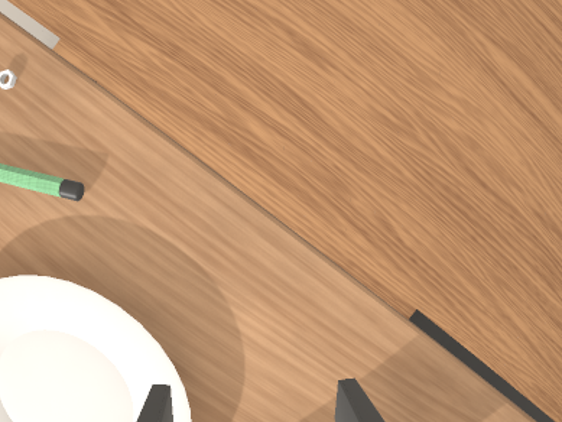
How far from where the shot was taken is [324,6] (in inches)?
34.33

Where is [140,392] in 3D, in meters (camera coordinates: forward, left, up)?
(0.213, 0.075, -0.100)

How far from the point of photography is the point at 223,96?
0.870 m

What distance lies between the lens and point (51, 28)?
81.7cm

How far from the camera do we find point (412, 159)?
36.17 inches

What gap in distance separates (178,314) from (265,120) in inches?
27.82

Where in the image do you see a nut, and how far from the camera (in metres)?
(10, 80), 0.194 metres

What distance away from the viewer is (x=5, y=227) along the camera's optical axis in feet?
0.675

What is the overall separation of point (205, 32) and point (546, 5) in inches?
35.52

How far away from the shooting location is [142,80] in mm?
850

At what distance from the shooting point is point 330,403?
232 millimetres

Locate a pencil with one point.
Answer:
(9, 174)

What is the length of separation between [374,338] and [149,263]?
130mm

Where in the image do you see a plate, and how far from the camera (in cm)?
(52,372), 21.1 cm

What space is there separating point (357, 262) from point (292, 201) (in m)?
0.196

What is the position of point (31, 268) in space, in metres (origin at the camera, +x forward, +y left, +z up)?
(0.209, 0.138, -0.032)

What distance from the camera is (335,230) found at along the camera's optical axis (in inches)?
36.07
